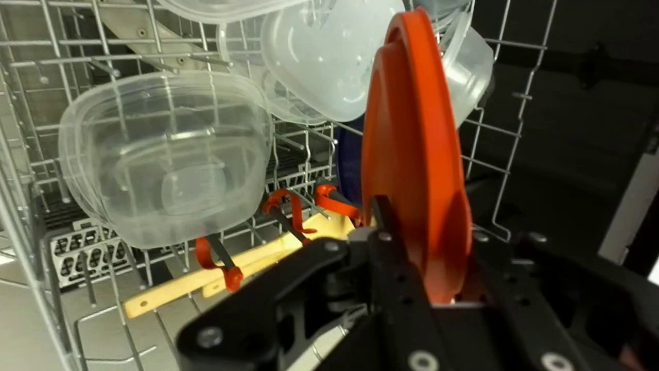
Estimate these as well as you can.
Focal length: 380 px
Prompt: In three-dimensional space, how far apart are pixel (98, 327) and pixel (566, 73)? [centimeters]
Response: 61.9 centimeters

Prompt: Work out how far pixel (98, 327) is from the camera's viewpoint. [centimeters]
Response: 42.9 centimeters

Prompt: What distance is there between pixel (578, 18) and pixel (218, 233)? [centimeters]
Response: 46.6 centimeters

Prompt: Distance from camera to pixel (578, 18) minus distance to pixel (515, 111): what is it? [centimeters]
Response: -7.5 centimeters

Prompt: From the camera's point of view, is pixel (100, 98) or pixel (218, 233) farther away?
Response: Pixel (218, 233)

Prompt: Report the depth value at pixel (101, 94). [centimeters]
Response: 28.6 centimeters

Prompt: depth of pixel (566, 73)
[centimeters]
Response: 45.0 centimeters

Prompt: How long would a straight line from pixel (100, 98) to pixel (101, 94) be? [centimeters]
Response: 0.3 centimeters

